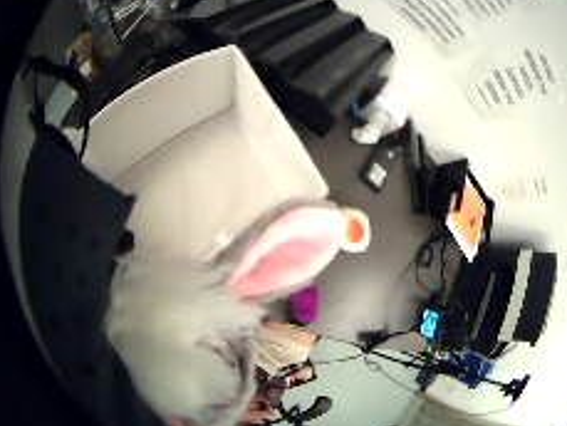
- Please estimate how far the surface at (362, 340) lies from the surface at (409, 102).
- 767 millimetres.
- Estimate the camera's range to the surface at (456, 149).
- 433 millimetres.
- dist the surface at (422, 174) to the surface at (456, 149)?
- 170 millimetres.
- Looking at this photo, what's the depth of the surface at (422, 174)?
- 495 millimetres.
